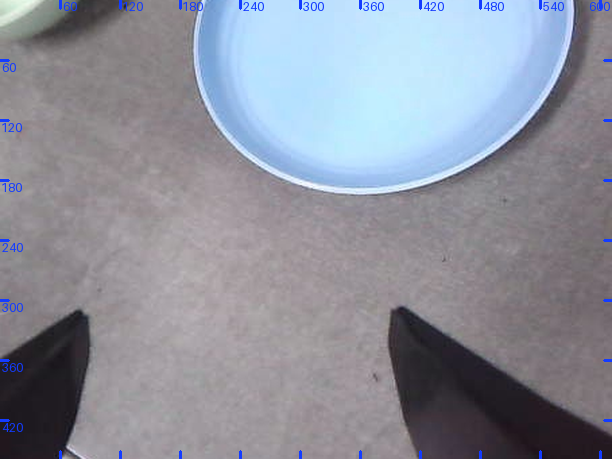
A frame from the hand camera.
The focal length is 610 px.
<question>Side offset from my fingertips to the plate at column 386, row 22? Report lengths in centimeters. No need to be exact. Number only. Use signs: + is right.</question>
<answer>9</answer>
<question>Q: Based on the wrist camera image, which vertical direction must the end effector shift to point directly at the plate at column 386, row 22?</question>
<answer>up</answer>
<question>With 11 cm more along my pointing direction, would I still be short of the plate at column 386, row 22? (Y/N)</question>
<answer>Y</answer>
